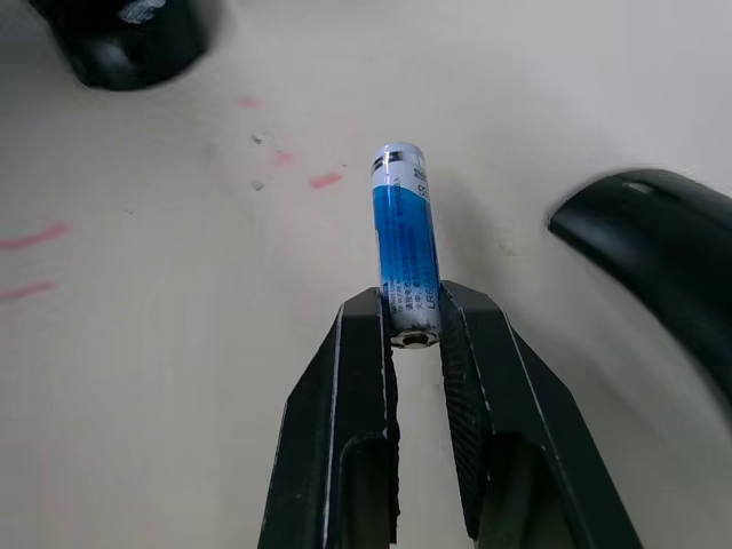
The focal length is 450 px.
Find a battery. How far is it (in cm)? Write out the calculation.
Location: (403, 216)
Edges: (377, 247), (433, 243)
Size in the image = sqrt((433 - 377)^2 + (247 - 243)^2) = 56 px
Real size: about 1.3 cm
Distance from the camera = focal length * real size / size in the image = 450 * 1.3 / 56 = 10.4 cm
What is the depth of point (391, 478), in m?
0.062
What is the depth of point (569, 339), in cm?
13.2
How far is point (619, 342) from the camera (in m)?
0.132
